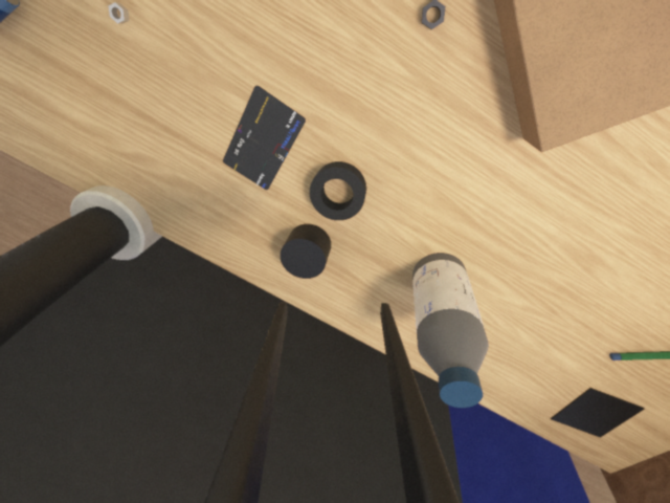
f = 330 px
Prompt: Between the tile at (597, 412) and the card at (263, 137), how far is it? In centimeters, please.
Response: 54 centimeters

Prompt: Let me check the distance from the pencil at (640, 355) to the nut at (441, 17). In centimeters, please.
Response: 42 centimeters

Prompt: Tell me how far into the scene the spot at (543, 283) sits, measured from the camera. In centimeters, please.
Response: 36 centimeters

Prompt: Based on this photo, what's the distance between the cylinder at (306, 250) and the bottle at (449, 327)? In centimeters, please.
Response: 16 centimeters

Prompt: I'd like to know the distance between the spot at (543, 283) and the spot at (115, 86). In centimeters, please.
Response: 48 centimeters

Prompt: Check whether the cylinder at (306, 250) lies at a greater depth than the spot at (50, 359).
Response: no

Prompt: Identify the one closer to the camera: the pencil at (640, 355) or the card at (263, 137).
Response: the card

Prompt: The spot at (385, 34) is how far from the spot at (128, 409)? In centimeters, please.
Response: 65 centimeters

